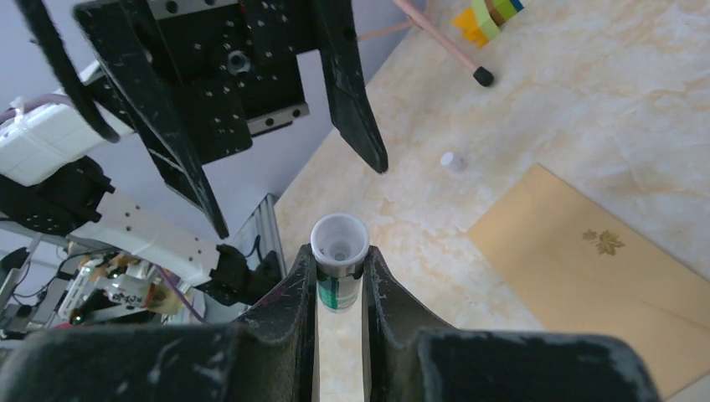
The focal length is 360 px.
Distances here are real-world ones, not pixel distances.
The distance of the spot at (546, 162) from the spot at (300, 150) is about 60.5 cm.
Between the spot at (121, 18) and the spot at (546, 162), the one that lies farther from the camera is the spot at (546, 162).
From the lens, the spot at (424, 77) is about 62.8 cm away.
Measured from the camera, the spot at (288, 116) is 24.8 cm away.
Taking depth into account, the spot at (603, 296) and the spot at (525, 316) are 6.8 cm apart.
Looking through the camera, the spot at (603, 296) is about 29.6 cm away.
